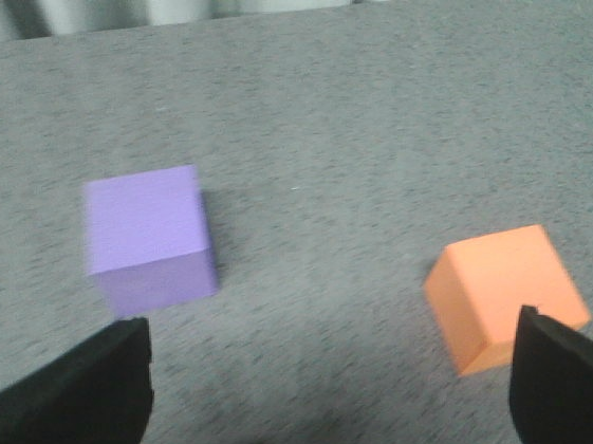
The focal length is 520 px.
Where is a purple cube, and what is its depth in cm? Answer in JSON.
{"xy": [150, 253], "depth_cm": 28.0}
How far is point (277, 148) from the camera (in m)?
0.40
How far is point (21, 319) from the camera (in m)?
0.32
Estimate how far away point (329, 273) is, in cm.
35.0
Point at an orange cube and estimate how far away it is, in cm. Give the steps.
Location: (483, 277)
Edge pixels: (438, 322), (562, 266)
Span in the image = sqrt((562 - 438)**2 + (322 - 266)**2) = 136 px
Physical span ~ 8.1 cm
Depth = focal length * physical span / span in the image = 520 * 8.1 / 136 = 31.0 cm
